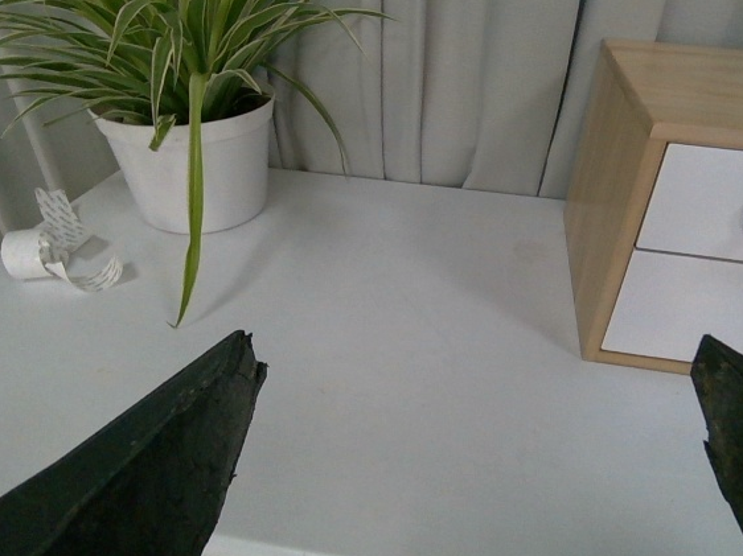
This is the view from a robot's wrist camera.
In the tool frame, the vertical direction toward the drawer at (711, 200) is down.
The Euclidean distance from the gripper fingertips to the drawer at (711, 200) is 12 inches.
